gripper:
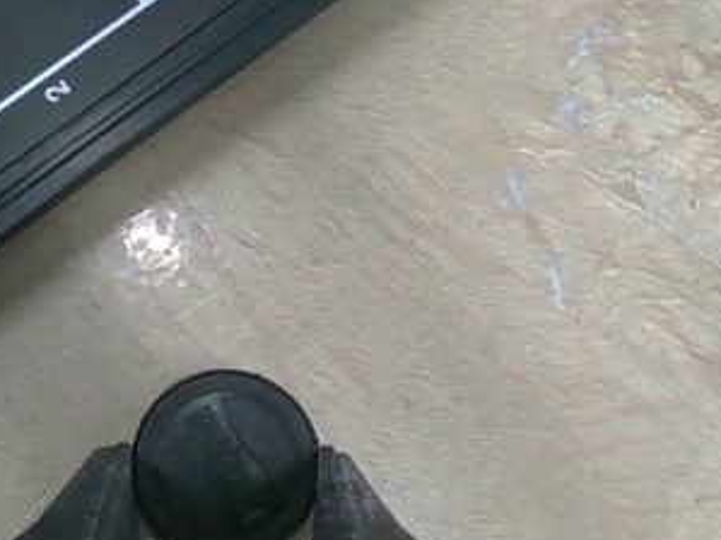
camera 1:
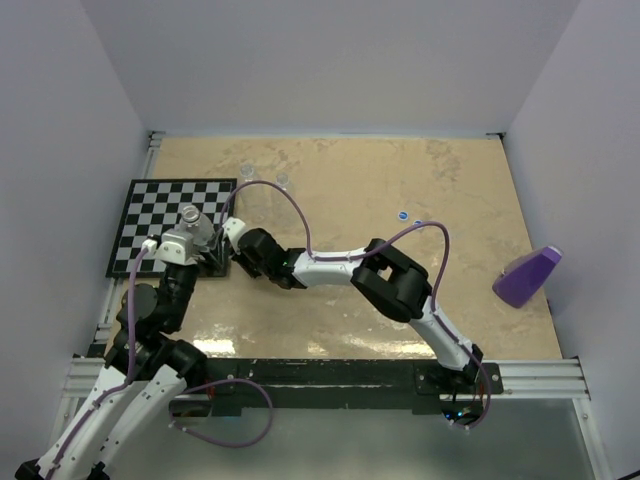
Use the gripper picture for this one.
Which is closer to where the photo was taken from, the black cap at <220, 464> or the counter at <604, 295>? the black cap
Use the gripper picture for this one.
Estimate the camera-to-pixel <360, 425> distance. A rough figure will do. approximately 16 cm
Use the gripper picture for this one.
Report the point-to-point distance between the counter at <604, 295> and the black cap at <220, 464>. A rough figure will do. approximately 7 cm
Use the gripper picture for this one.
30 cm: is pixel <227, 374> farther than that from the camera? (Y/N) N
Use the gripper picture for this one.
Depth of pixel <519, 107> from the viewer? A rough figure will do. approximately 17 cm
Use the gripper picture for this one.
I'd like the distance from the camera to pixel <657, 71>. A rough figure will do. approximately 18 cm
